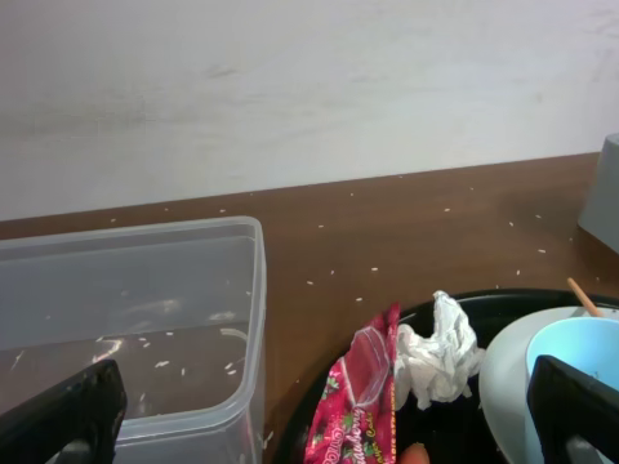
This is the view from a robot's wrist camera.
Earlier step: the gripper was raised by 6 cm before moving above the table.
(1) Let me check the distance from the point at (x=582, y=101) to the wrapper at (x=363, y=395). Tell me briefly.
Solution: Around 24 in.
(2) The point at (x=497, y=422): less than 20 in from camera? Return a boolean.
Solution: true
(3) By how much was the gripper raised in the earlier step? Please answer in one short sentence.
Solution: The gripper was raised by 6 cm.
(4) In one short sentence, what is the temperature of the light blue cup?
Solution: The temperature of the cup cannot be determined from the photo.
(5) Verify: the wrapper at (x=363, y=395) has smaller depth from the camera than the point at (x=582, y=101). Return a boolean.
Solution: true
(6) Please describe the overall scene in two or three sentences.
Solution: A brown surface scattered with small pale flecks stands against a plain whitish wall. On the left is an empty, translucent plastic container, and on the right is a black tray holding a red printed wrapper, a crumpled white tissue, a white dish and a light blue cup. Black gripper fingers are visible at the left and right edges of the view.
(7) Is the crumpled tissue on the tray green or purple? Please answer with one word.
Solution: White
